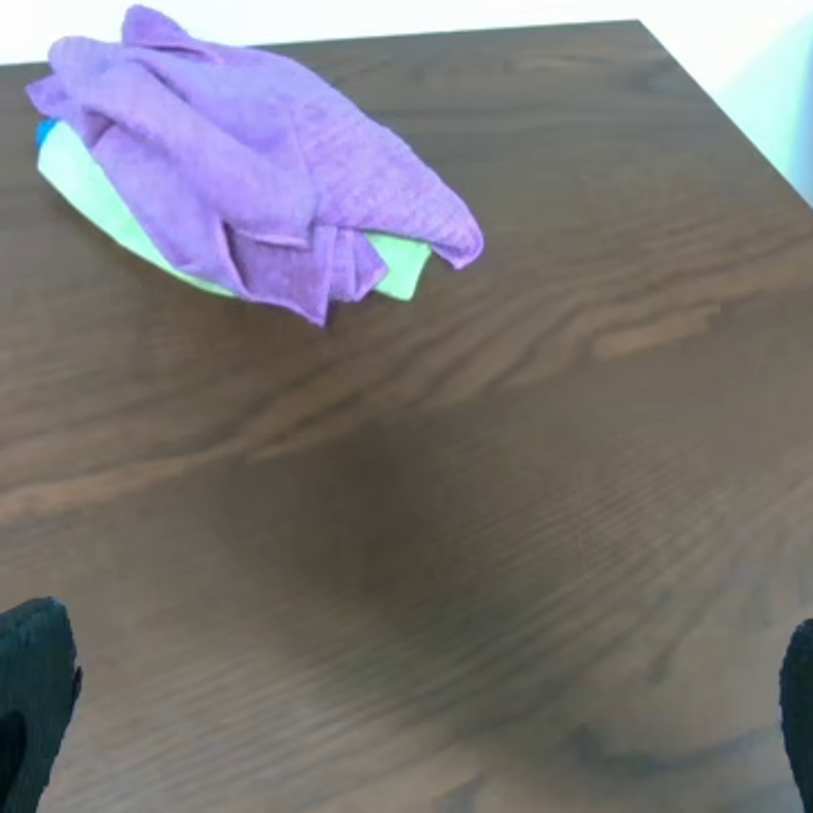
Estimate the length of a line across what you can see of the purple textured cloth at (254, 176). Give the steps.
Actual size ≈ 23.6 cm
Edge pixels: (71, 37), (381, 274)
Size in pixels = √((381 − 71)² + (274 − 37)²) = 390 px
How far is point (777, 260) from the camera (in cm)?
55.6
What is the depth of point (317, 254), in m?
0.40
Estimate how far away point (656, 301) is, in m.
0.50
